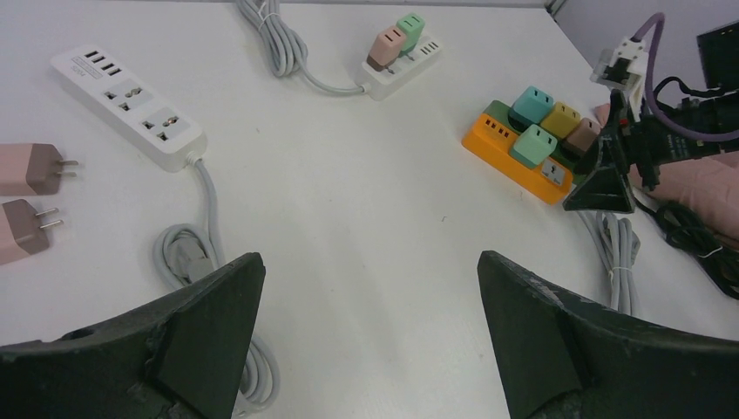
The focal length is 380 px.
<question>Suppose a toss meant for the orange plastic power strip at <488, 140> hit the plug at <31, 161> instead. Did it go wide to the right or left of the target, as seen by the camera?</question>
<answer>Left</answer>
<question>A tight bounding box around the orange plastic power strip at <488, 140> must grow to also include the plug. Which side edge has to be pushed outward, the left or right one?</question>
<answer>Left</answer>
<question>Suppose you skip the plug except when it is nearer the camera than the orange plastic power strip at <488, 140>. Do you skip the plug?</question>
<answer>No</answer>
